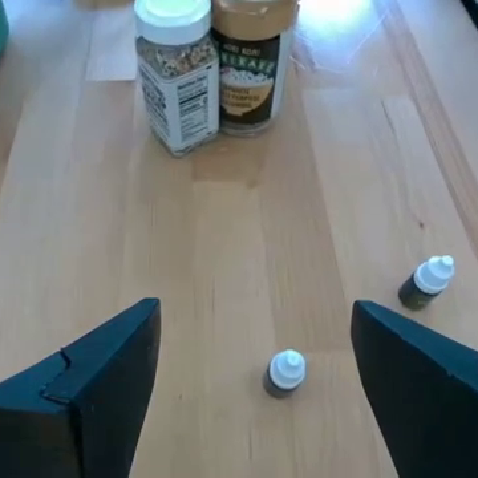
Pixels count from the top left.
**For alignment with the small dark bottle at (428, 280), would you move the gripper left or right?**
right

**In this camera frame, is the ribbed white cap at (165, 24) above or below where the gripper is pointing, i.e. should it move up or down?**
up

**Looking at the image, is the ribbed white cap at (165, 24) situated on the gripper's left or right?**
left

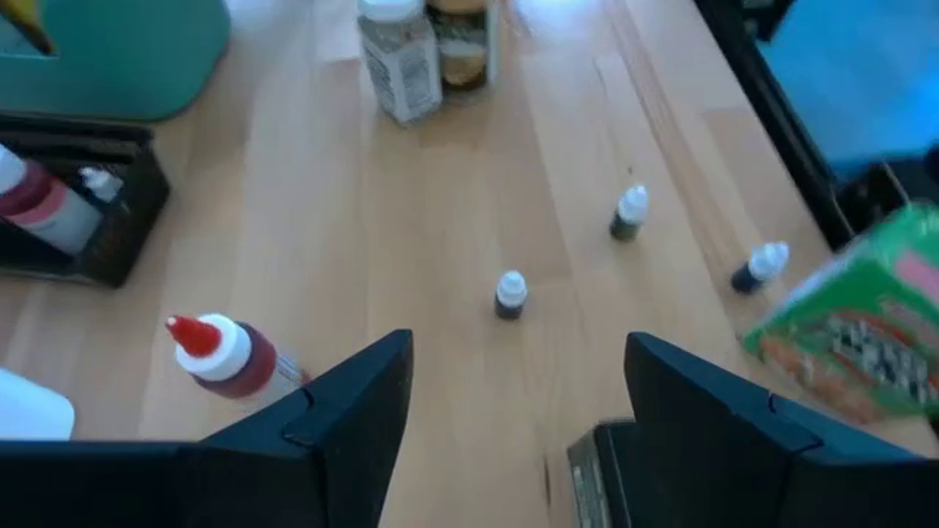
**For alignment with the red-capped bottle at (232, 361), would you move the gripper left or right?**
left

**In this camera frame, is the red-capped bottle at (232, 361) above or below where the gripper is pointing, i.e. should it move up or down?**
down

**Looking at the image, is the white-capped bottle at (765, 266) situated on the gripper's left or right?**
right

